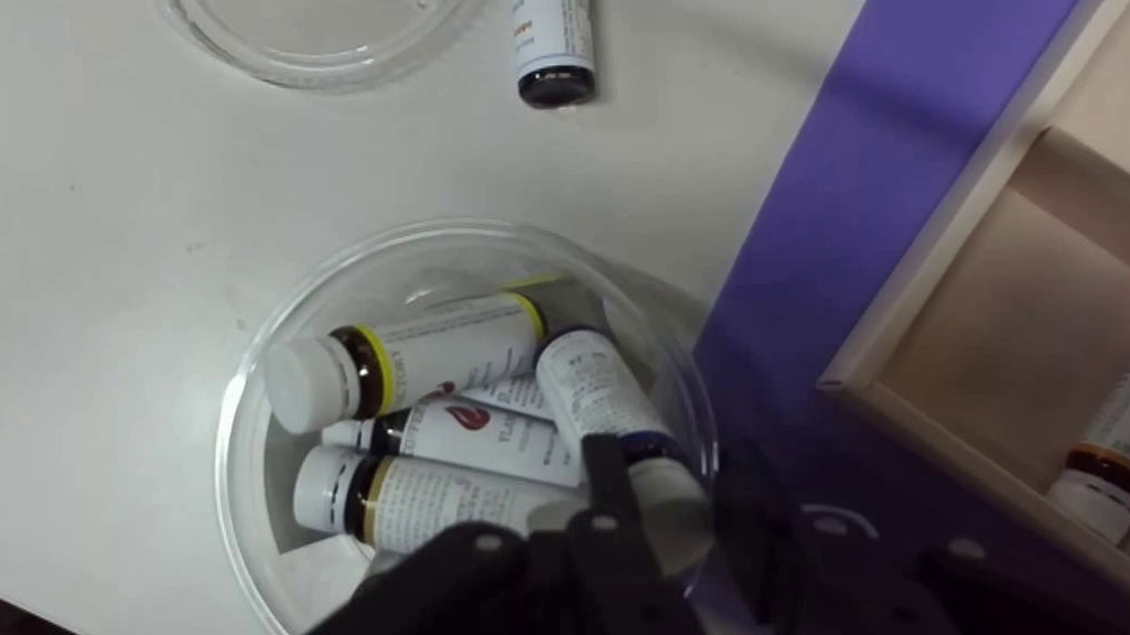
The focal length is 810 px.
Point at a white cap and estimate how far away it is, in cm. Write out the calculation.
Pixel: (310, 376)
Edge pixels: (267, 395), (354, 370)
Span in the image = √((354 - 267)² + (395 - 370)²) = 91 px
True span ≈ 2.1 cm
Depth = focal length · true span / span in the image = 810 · 2.1 / 91 = 18.7 cm
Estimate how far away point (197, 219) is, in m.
0.27
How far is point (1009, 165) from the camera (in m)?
0.23
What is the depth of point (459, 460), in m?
0.21
